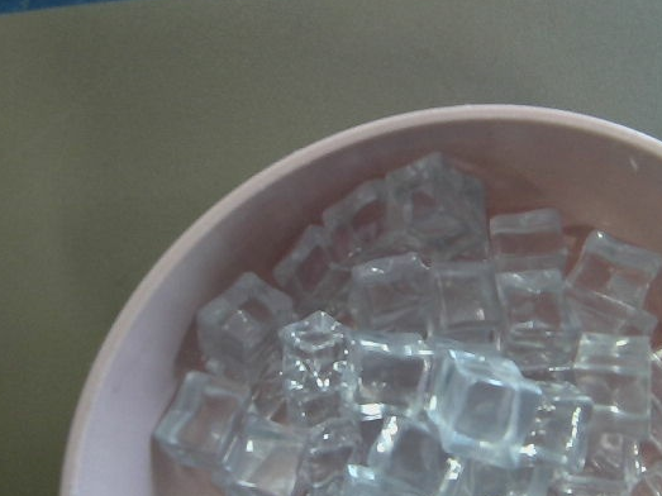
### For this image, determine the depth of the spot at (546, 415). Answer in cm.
Roughly 17.7 cm.

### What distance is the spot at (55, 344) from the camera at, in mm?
229 mm, roughly.

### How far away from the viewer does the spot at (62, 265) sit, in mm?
About 227 mm.

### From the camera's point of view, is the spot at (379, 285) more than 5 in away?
Yep

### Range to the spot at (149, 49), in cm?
It's roughly 22.5 cm from the lens.

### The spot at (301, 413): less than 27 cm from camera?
Yep

